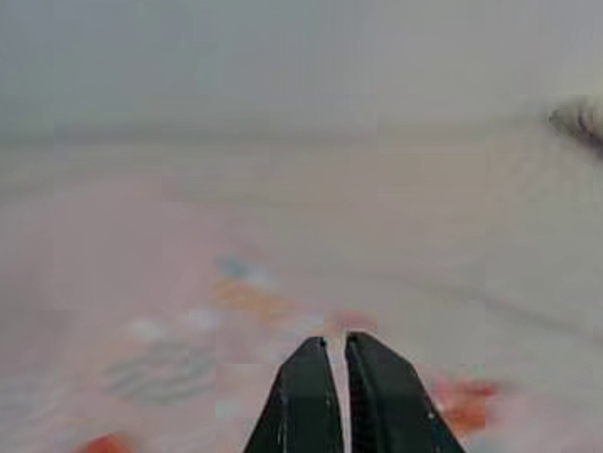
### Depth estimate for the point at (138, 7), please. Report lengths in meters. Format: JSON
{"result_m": 0.913}

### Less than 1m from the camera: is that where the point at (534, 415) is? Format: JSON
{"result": true}

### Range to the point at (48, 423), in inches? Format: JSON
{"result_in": 14.1}

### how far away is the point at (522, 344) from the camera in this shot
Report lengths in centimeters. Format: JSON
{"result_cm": 71.0}

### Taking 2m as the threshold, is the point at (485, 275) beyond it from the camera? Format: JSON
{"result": false}

